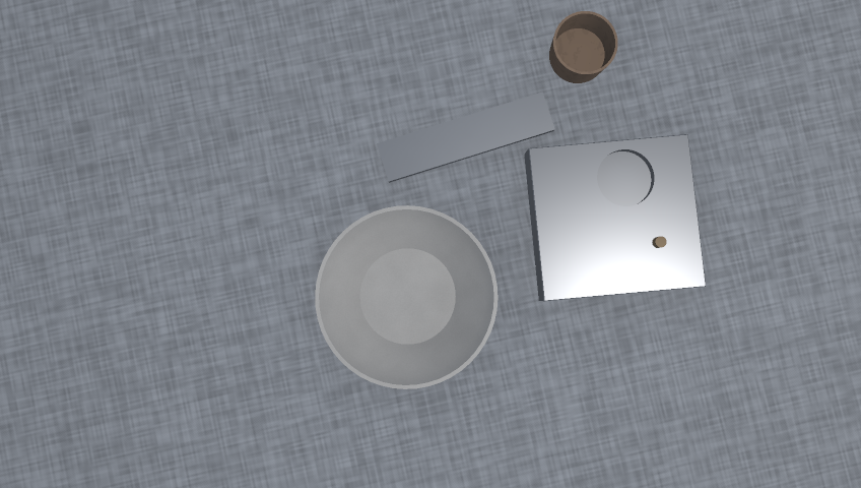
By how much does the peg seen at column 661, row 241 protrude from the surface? 6 millimetres.
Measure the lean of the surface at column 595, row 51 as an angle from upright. 90 deg.
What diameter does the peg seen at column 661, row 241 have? 7 millimetres.
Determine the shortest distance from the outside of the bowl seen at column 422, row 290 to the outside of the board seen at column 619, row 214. 28 millimetres.
